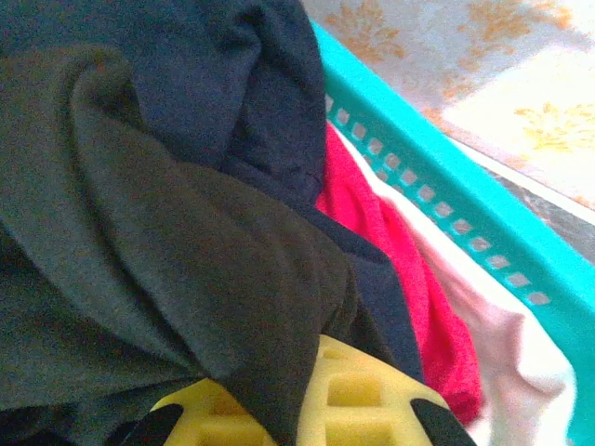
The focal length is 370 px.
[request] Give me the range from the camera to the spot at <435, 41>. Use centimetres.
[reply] About 22.2 centimetres
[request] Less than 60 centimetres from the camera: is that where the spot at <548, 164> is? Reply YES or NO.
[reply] YES
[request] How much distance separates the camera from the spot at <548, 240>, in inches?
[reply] About 5.5 inches
